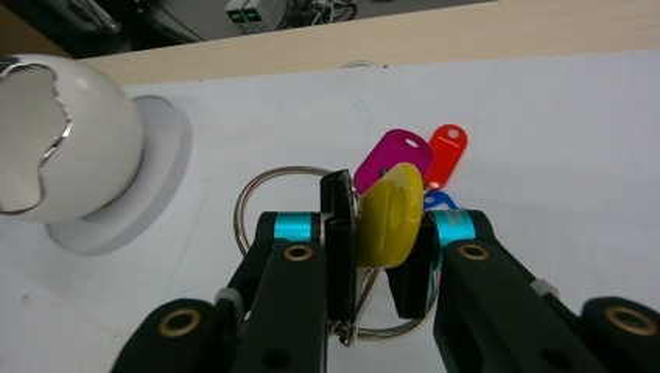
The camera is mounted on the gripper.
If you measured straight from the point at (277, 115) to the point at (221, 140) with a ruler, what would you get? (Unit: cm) Around 5.7 centimetres
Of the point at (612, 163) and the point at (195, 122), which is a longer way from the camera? The point at (195, 122)
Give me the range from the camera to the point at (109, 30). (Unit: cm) Around 177.2 centimetres
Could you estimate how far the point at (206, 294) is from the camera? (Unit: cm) Around 23.8 centimetres
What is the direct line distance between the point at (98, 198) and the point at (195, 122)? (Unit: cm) Around 10.7 centimetres
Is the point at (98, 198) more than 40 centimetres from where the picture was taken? No
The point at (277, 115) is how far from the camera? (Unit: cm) Around 28.7 centimetres
